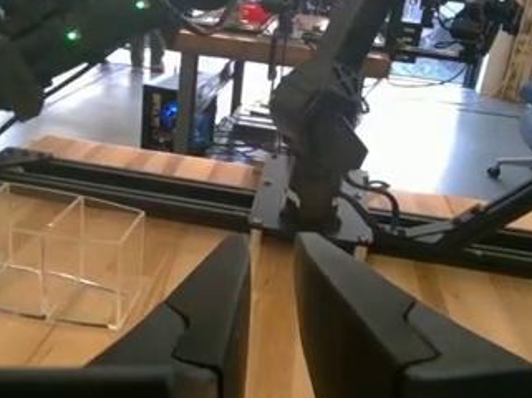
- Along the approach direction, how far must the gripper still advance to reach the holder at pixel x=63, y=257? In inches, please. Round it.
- ~13 in.
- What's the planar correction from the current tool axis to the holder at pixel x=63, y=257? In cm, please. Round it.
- Left by 16 cm; down by 20 cm.
